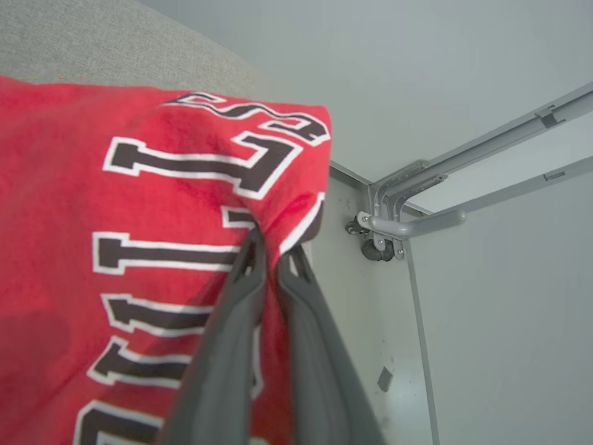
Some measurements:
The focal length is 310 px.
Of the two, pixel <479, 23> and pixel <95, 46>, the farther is pixel <479, 23>.
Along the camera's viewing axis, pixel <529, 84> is 64 centimeters out.
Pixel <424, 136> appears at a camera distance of 78 centimeters.
